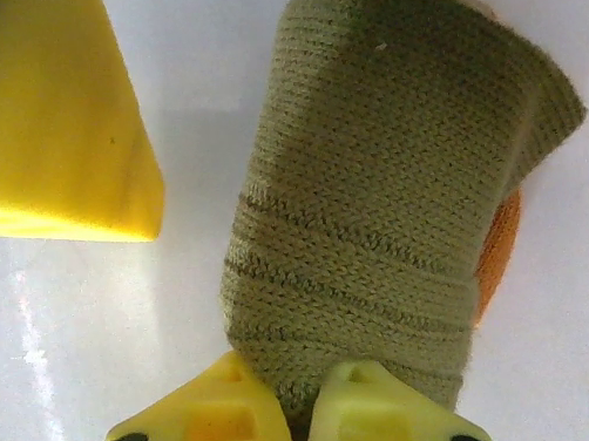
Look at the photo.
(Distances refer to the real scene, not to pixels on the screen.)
1. Point 580,338 to point 329,183, how far? Round it.
9 centimeters.
2. what is distance of point 373,14 to the camera
Round it.
8 centimeters.
3. Estimate the extra distance from the camera to point 580,338 compared with point 427,232. Round it.
3 centimeters.
4. Distance of point 329,183 from the lens? Round it.
8 centimeters.
5. What's the camera depth reading for point 486,408? Round it.
12 centimeters.
6. Camera distance of point 102,353? Round it.
12 centimeters.
7. How far from the camera would you say point 259,17 is? Round it.
13 centimeters.
